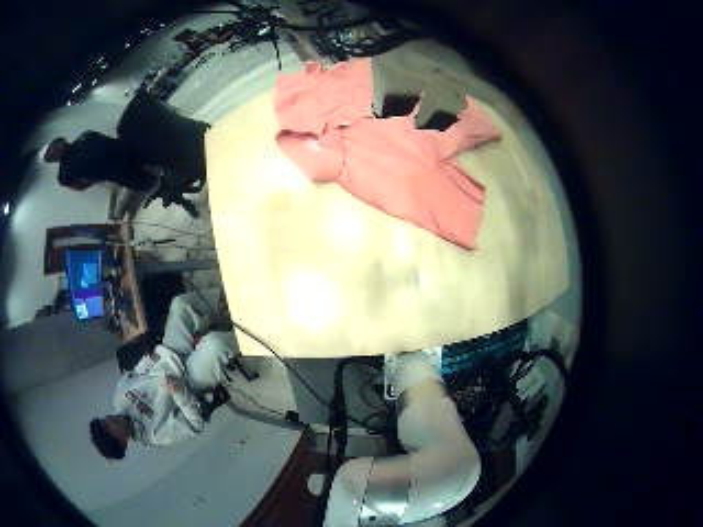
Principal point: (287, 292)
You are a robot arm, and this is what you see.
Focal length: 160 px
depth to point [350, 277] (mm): 294
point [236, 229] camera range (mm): 389
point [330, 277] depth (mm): 310
